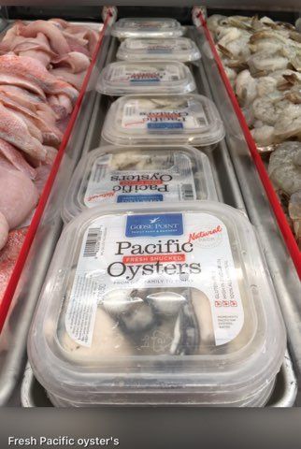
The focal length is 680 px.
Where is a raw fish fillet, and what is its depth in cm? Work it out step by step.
Position in the image: (49, 33)
Opposite edges: (20, 23), (69, 47)
Apparent size = √((69 - 20)² + (47 - 23)²) = 55 px
Physical size ≈ 10.8 cm
Distance from the camera = focal length × physical size / apparent size = 680 × 10.8 / 55 = 133.5 cm
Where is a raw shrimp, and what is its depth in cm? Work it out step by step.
Position in the image: (266, 63)
Opposite edges: (248, 65), (288, 60)
Apparent size = √((288 - 248)² + (65 - 60)²) = 40 px
Physical size ≈ 7.1 cm
Distance from the camera = focal length × physical size / apparent size = 680 × 7.1 / 40 = 120.7 cm
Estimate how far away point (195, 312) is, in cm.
69.6
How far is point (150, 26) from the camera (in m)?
1.582
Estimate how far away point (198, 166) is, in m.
0.966
